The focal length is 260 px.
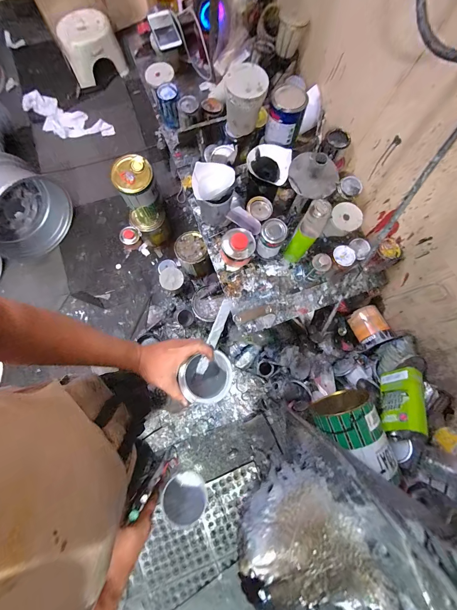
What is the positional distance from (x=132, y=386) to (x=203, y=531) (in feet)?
2.87

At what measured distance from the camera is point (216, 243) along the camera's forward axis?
2.782ft

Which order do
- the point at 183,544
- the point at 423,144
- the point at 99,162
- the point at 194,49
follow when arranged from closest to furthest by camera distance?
the point at 423,144, the point at 194,49, the point at 183,544, the point at 99,162

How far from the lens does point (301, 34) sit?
2.638 feet

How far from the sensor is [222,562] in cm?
112.4

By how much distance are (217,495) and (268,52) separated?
170.6 cm

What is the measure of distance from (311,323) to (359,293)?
0.836 feet

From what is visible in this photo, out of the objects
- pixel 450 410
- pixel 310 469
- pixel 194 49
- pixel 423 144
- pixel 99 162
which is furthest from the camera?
pixel 99 162

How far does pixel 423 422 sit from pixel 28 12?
270.3 centimetres

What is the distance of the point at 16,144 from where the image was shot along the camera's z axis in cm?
148.9

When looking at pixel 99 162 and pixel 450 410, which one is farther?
pixel 99 162

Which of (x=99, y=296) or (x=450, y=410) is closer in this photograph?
(x=450, y=410)

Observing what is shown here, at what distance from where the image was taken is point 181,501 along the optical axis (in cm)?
48.0

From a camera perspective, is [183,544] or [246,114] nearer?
[246,114]

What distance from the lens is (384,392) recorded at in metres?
0.77

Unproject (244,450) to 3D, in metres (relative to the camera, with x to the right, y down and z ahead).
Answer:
(0.074, 0.675, 1.220)

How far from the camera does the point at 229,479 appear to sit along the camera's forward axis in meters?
1.20

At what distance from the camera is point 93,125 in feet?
5.12

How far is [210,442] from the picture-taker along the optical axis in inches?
48.76

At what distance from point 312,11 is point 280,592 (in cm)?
134.7

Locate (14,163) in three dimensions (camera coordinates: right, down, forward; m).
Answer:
(-0.956, -0.632, 1.174)

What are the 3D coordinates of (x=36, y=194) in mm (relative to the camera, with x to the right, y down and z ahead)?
(-895, -513, 1225)

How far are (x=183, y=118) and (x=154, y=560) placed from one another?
1730 millimetres
